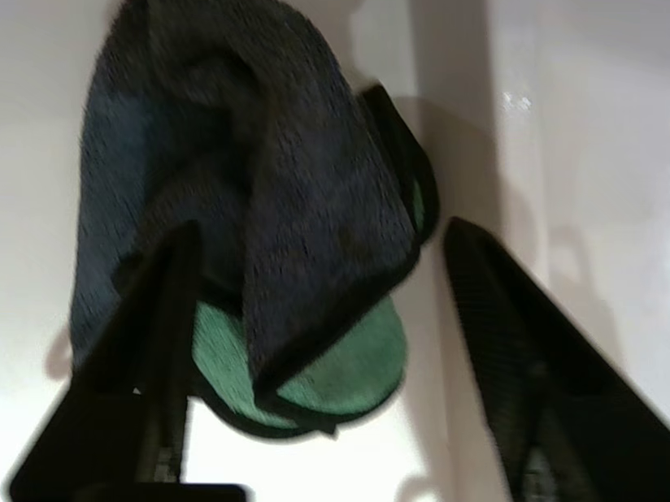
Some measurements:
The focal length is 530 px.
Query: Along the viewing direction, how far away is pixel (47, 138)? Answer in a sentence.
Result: It's roughly 20.1 centimeters from the lens.
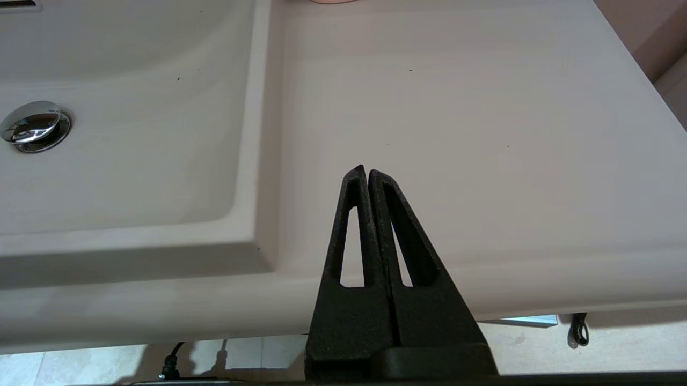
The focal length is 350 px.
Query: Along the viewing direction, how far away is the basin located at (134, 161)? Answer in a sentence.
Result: It's roughly 35.3 centimeters from the lens.
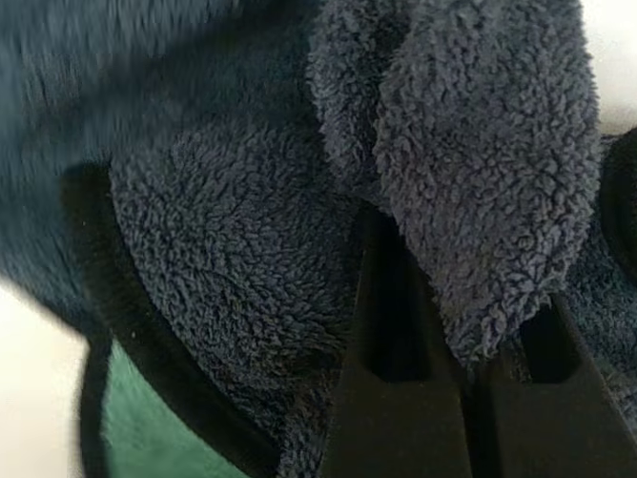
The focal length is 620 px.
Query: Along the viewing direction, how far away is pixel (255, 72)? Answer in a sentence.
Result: It's roughly 12.7 centimeters from the lens.
